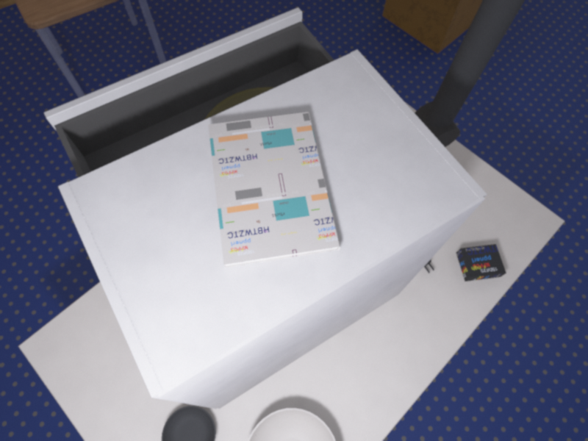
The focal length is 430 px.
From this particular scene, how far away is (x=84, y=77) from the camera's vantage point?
6.545ft

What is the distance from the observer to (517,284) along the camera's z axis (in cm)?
161.7

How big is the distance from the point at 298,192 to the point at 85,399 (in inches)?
25.91

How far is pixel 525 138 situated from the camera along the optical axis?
190.0 centimetres

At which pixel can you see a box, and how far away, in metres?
(481,262), 0.965 metres

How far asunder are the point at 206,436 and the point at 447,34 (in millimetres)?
1955

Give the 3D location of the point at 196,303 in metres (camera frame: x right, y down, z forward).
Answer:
(-0.109, 0.093, 0.484)

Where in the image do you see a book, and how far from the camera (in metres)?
(270,189), 0.534 metres

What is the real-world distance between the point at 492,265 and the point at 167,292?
29.63 inches

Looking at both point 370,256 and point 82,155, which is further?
point 82,155

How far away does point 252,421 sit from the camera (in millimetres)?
848

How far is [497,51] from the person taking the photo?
2117 millimetres

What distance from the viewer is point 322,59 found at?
70.0cm

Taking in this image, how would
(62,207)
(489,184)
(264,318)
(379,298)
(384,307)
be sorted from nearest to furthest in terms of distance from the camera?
(264,318)
(379,298)
(384,307)
(489,184)
(62,207)

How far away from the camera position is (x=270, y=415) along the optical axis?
0.801m

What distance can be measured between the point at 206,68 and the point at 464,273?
0.697 m

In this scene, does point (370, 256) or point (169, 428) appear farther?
point (169, 428)

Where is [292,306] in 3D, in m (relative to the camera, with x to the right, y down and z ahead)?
(-0.001, 0.097, 0.484)

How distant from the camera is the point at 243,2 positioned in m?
2.224
